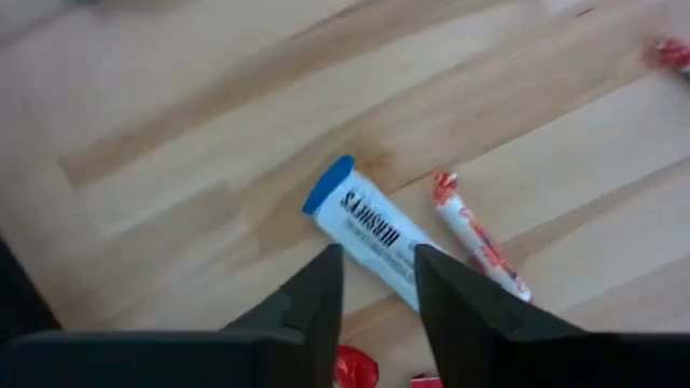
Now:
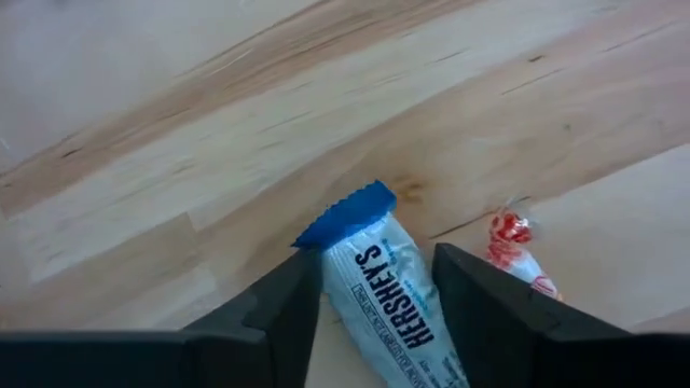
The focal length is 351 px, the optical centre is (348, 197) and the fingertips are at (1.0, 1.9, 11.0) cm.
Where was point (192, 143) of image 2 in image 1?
[225, 130]
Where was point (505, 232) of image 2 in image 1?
[442, 182]
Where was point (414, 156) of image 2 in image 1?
[382, 136]
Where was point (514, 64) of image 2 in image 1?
[446, 73]
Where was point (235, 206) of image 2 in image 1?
[260, 173]
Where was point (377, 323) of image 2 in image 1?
[365, 238]
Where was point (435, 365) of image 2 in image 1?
[405, 252]
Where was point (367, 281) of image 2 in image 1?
[351, 214]
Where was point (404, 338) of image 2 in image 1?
[383, 242]
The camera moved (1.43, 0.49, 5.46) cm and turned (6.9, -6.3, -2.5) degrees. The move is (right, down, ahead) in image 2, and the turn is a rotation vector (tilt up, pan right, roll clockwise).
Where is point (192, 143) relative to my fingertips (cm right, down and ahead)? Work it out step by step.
In image 1: (225, 130)
Lens distortion: small
Corrected for the turn = (225, 130) rotated by (-6.9, 6.3, 2.5) degrees = (270, 170)
Shift in x = 270 - 192 = 78 px
Pixels from centre = 270 - 348 = -78 px
Depth = (focal length * move right - pixels from centre * move ahead) / shift = (351 * 1.43 - (-78) * 5.46) / 78 = (501.93 - (-425.88)) / 78 = 927.81 / 78 = 11.9 cm
Right of the camera = (x - centre x) * depth / focal length = (192 - 348) * 11.9 / 351 = -5.3 cm
Down from the camera = (y - centre y) * depth / focal length = (143 - 197) * 11.9 / 351 = -1.8 cm
Offset = (right, down, depth) - fingertips = (-5.3, -1.8, 11.9) - (1.0, 1.9, 11.0) = (-6.3, -3.7, 0.9) cm
Between the fingers? no
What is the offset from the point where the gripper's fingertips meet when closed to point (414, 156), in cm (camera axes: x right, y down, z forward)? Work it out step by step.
In image 1: (382, 136)
Lens distortion: small
Corrected for the turn = (382, 136) rotated by (-6.9, 6.3, 2.5) degrees = (423, 181)
Shift in y = 181 - 156 = 25 px
Pixels from centre = 181 - 197 = -16 px
Depth = (focal length * move down - pixels from centre * move ahead) / shift = (351 * 0.49 - (-16) * 5.46) / 25 = (171.99 - (-87.36)) / 25 = 259.35 / 25 = 10.4 cm
Right of the camera = (x - centre x) * depth / focal length = (414 - 348) * 10.4 / 351 = 2.0 cm
Down from the camera = (y - centre y) * depth / focal length = (156 - 197) * 10.4 / 351 = -1.2 cm
Offset = (right, down, depth) - fingertips = (2.0, -1.2, 10.4) - (1.0, 1.9, 11.0) = (1.0, -3.1, -0.6) cm
Between the fingers? no
